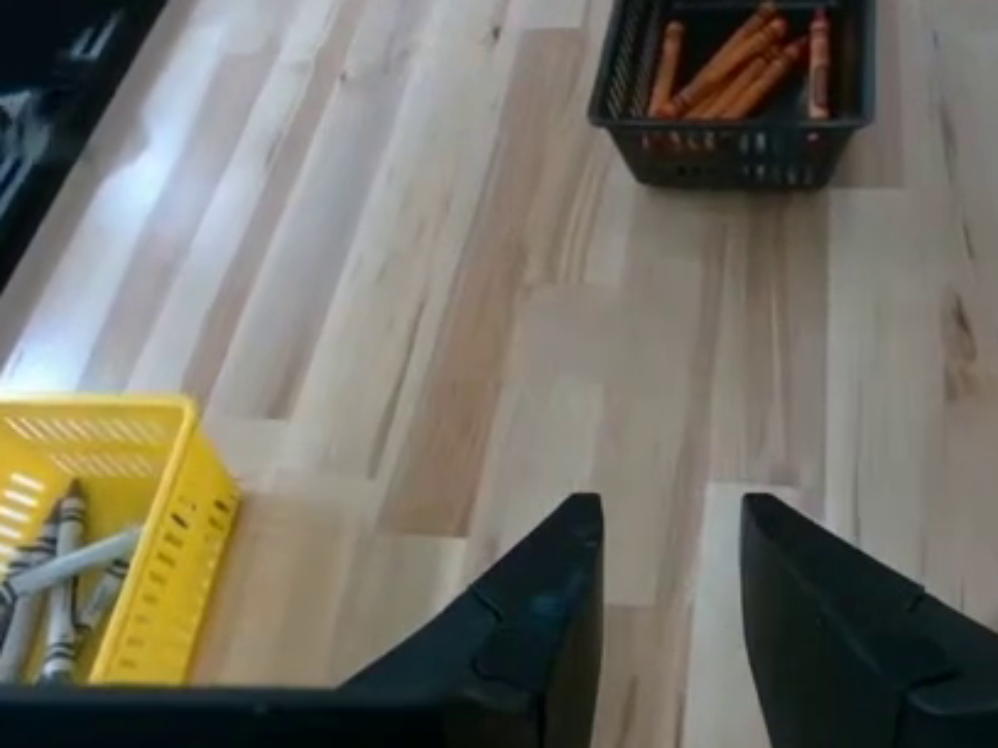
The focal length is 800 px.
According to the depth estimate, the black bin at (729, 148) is 0.331 metres from the camera.
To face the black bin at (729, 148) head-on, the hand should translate 0.041 metres to the right and 0.040 metres up.
